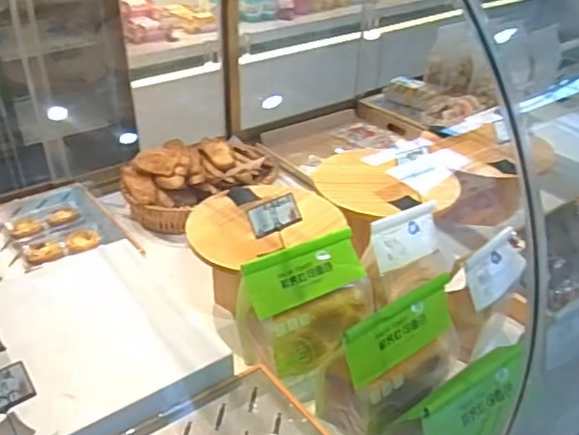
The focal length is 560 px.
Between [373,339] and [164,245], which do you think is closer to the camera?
[373,339]

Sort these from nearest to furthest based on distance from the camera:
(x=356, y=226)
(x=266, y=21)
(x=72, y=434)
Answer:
(x=72, y=434) < (x=356, y=226) < (x=266, y=21)

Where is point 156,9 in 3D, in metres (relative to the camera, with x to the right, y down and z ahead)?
(-0.586, -0.899, 2.538)

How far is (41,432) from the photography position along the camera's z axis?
68.1cm

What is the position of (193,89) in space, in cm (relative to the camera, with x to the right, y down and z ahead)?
(-36.0, -46.8, 213.2)

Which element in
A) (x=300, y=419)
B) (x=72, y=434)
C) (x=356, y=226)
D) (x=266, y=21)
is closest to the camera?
(x=72, y=434)

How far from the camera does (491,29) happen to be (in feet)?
6.236

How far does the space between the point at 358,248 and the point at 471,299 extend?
233 mm

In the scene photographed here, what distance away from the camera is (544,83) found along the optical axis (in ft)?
5.463

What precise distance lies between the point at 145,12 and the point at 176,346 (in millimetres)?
2046

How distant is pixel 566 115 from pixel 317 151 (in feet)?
2.006

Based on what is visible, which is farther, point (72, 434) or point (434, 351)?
point (434, 351)

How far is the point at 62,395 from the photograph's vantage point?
734 mm

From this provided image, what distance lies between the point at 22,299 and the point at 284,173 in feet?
2.306

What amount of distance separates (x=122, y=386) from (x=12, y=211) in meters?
0.616

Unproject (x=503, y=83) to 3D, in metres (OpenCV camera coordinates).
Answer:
(0.628, -0.389, 1.751)

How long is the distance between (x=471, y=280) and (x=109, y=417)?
1.813ft

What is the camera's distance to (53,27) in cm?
218.2

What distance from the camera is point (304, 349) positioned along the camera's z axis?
879 millimetres

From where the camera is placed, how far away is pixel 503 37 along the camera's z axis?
1.862 metres

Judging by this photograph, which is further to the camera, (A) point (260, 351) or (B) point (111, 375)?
(A) point (260, 351)

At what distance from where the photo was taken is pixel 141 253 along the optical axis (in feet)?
3.526

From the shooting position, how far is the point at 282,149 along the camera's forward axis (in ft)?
5.256
